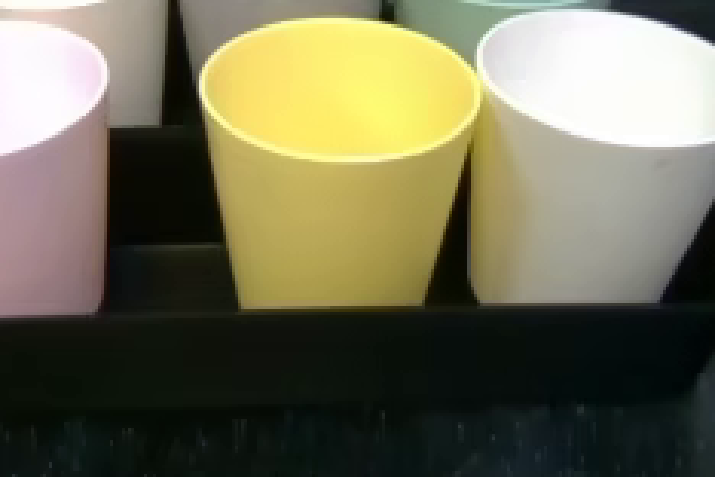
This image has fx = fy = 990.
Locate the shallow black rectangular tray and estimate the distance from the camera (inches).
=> (282, 353), 10.8 inches
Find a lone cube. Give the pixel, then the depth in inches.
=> Not in view.
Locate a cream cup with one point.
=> (612, 157)
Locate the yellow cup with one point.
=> (343, 163)
